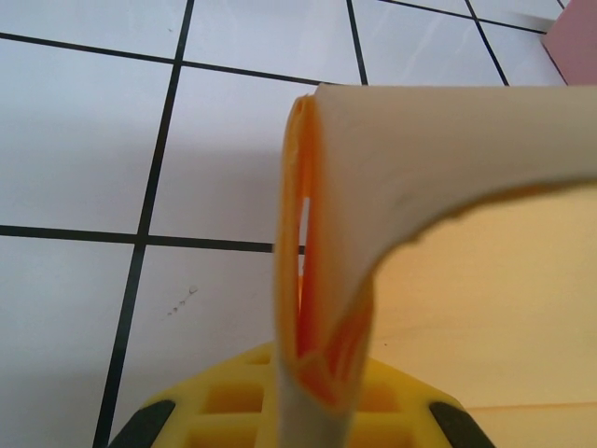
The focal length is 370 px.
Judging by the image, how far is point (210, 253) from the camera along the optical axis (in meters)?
0.136

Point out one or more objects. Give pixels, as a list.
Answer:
- box (322, 233)

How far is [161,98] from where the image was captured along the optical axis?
6.66 inches

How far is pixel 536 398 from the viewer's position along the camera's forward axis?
0.383ft

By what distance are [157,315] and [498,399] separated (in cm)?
11.4

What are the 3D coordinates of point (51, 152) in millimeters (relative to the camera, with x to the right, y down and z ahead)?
(-96, -29, 144)

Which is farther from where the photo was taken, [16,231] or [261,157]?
[261,157]

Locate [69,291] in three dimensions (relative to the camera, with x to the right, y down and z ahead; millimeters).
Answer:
(-74, 21, 120)

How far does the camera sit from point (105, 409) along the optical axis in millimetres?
106

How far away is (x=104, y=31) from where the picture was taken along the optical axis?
0.602 ft

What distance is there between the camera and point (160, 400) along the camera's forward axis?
0.212 feet

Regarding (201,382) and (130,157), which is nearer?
(201,382)

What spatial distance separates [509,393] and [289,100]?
6.03 inches

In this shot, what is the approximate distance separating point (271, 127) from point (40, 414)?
0.448 ft

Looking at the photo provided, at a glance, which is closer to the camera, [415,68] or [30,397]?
[30,397]

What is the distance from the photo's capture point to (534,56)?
10.27 inches

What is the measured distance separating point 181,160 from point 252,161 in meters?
0.030

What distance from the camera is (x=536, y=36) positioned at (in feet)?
0.907
